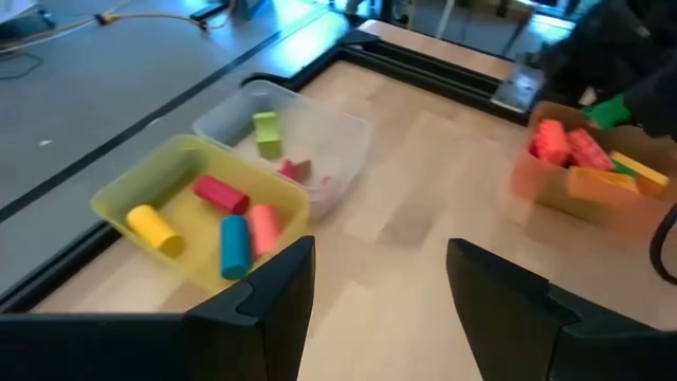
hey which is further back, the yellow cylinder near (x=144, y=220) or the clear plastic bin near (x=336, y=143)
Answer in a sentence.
The clear plastic bin sits farther back.
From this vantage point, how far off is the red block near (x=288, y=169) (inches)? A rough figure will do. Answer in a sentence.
Its depth is about 16 inches.
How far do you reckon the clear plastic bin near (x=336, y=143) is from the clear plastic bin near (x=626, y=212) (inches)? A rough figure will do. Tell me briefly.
About 14 inches.
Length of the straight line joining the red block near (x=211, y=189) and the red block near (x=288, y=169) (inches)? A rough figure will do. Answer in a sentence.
I'd say 4 inches.
